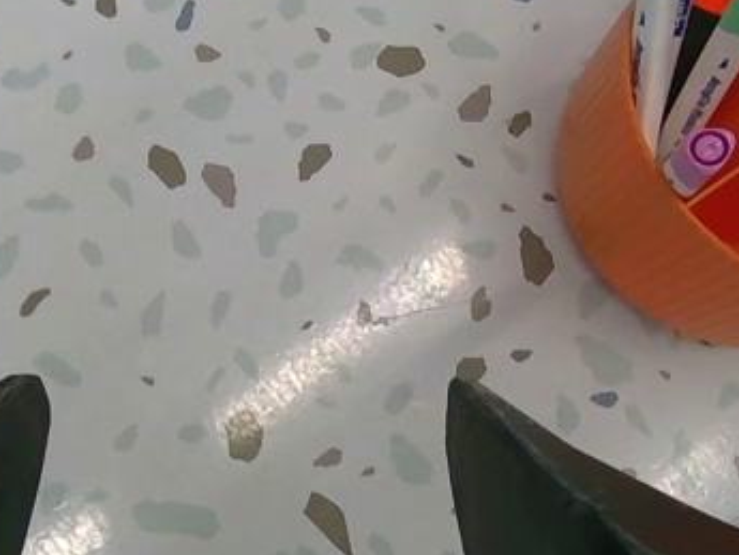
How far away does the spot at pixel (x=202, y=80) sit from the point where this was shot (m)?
0.35 metres.

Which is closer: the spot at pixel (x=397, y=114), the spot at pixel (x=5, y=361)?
The spot at pixel (x=5, y=361).

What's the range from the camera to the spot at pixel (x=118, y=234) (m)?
0.32 metres.

